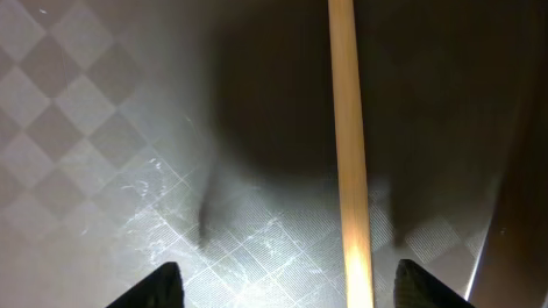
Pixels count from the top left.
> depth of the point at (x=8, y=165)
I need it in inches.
4.2in, roughly.
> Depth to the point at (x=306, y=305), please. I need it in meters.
I'd say 0.113m.
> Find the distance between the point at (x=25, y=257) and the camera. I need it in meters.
Estimated at 0.114m.
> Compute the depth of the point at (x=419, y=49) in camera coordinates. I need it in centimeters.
I'd estimate 9.2cm.
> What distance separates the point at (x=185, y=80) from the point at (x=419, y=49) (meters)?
I'd say 0.059m.
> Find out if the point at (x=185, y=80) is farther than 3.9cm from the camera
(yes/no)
yes
